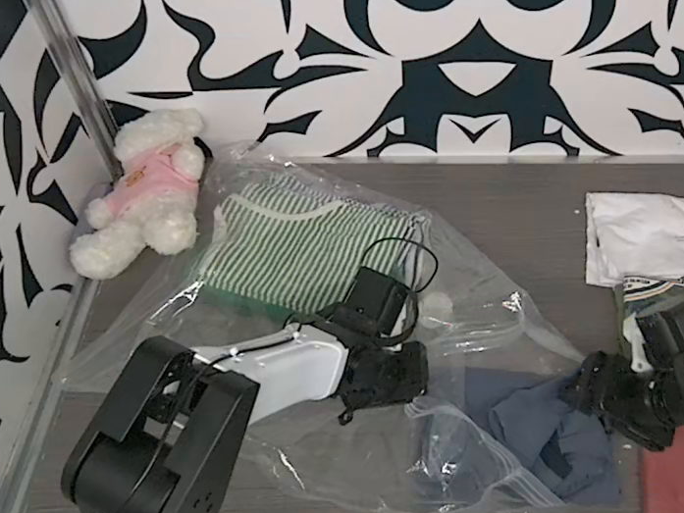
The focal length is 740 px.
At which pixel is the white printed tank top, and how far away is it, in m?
(628, 235), 1.110 m
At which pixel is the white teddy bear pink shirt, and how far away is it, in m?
(153, 202), 1.044 m
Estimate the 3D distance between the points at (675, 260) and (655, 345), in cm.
40.2
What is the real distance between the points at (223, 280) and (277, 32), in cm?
36.6
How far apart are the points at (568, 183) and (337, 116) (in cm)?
40.3
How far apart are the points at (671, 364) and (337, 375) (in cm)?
30.7
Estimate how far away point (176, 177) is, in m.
1.078
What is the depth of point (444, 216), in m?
1.109
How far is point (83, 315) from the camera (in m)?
1.066
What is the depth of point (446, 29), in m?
1.086
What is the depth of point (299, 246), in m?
1.069
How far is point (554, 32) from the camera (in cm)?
109.0
